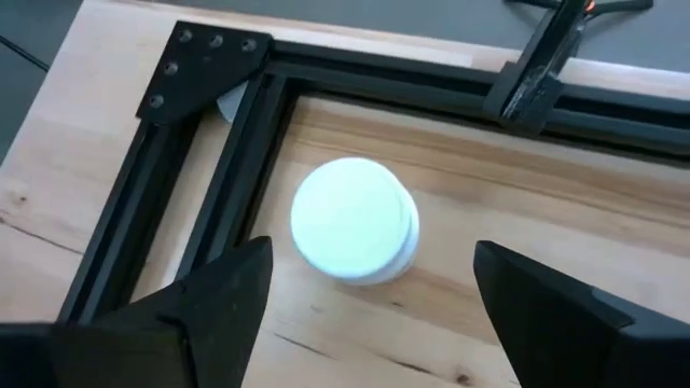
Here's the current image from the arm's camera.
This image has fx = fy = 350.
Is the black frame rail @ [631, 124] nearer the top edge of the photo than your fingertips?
Yes.

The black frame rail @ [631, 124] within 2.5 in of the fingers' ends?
No.

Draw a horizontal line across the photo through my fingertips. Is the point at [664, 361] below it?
Yes.

